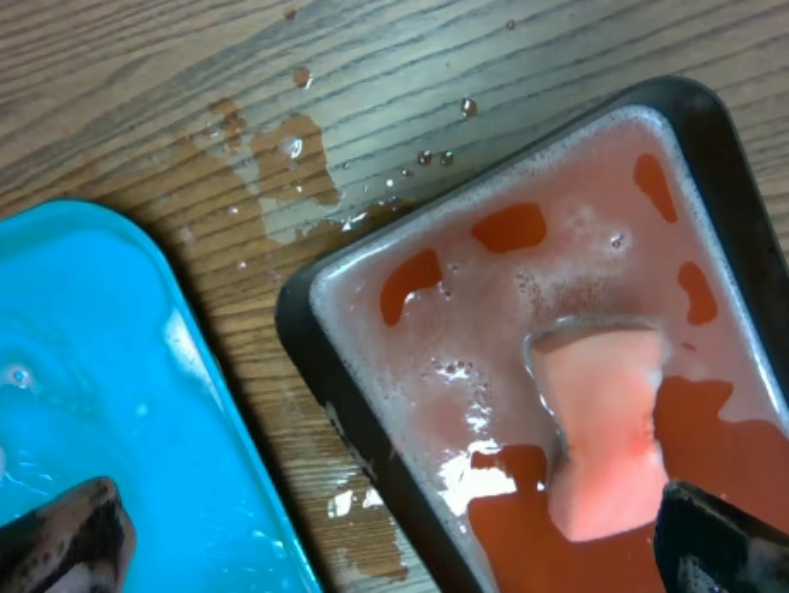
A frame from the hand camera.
<question>Would a 250 mm advance of the TCP along its approach vector fall short of the light blue plate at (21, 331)? Answer yes or no.</question>
<answer>No.</answer>
<question>Is the light blue plate found on the right side of the jaws from the camera's view? Answer yes or no.</question>
<answer>No.</answer>
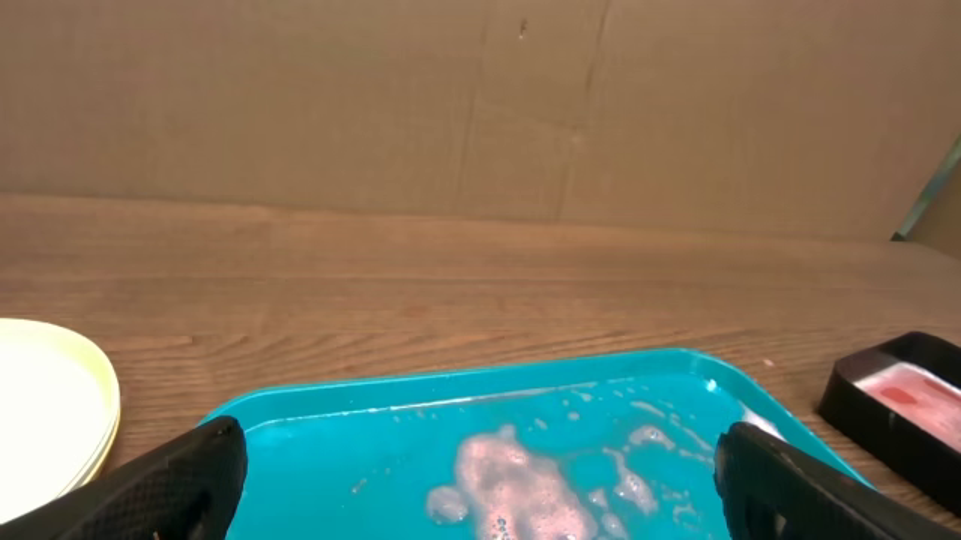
<question>Would a 120 mm advance of the TCP along its approach vector fall short of the turquoise tray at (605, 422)? Answer yes or no.</question>
<answer>Yes.</answer>
<question>Is the turquoise tray found on the right side of the jaws from the camera's view? Answer yes or no.</question>
<answer>Yes.</answer>
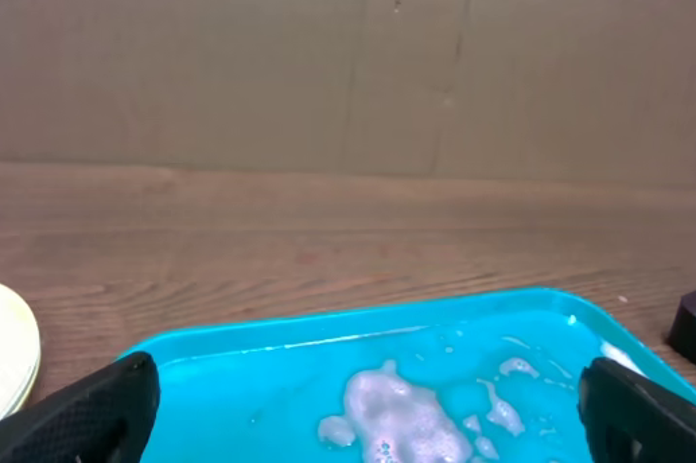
<question>Would a 240 mm advance of the TCP along its approach vector fall short of the light blue plate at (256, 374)? Answer yes or no.</question>
<answer>No.</answer>
<question>Is the light blue plate found on the right side of the jaws from the camera's view? Answer yes or no.</question>
<answer>No.</answer>
